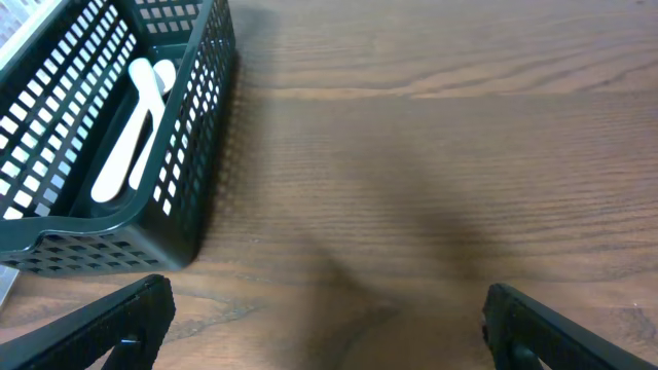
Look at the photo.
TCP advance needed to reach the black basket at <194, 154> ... 133 millimetres
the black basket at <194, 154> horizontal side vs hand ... Left
